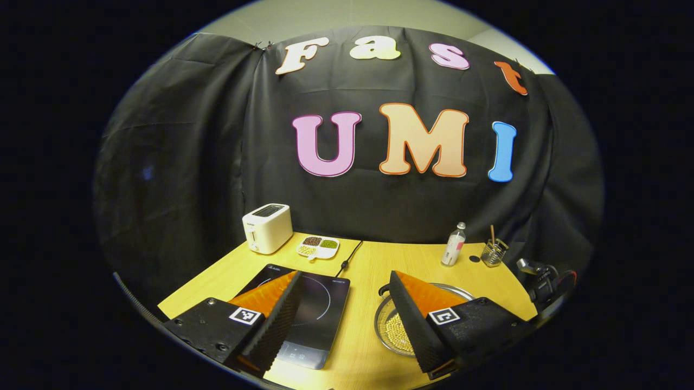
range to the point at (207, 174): 63 cm
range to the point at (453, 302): 8 cm
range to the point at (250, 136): 72 cm
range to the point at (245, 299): 8 cm
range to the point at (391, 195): 65 cm
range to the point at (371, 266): 56 cm
